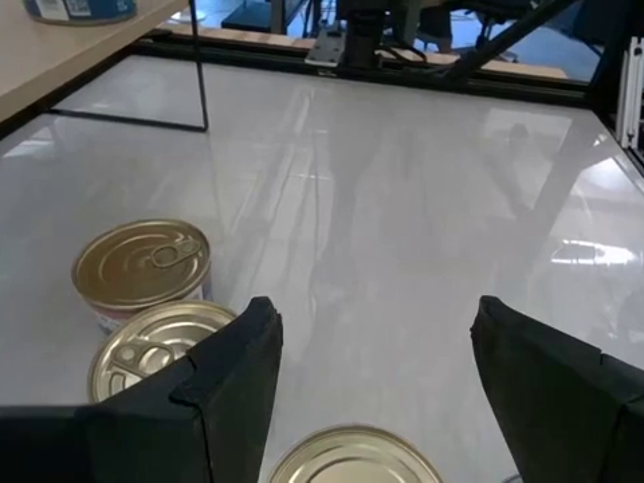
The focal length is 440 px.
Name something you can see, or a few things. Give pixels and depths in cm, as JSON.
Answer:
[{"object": "white desk", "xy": [439, 201], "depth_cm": 43.7}]

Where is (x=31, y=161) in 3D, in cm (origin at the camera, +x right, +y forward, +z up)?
(-29.9, 45.4, 8.2)

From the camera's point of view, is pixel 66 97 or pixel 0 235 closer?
pixel 0 235

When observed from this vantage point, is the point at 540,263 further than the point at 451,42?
No

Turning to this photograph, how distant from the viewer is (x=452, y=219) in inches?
16.41

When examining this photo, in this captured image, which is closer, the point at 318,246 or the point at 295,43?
the point at 318,246

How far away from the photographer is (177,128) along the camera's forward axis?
1.709ft

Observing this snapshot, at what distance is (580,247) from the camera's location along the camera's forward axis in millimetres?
394

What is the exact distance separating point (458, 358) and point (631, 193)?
1.094 feet

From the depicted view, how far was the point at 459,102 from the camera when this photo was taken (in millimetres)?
631

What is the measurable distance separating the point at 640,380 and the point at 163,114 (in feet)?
1.87

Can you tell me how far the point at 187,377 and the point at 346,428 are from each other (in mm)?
163

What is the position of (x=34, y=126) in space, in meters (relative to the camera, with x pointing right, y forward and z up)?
(-0.333, 0.511, 0.133)

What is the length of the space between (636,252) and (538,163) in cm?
16.0

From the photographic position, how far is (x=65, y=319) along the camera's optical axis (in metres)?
0.31

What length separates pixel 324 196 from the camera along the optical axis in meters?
0.43

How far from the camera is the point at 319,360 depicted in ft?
0.96

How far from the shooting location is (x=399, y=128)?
21.86 inches
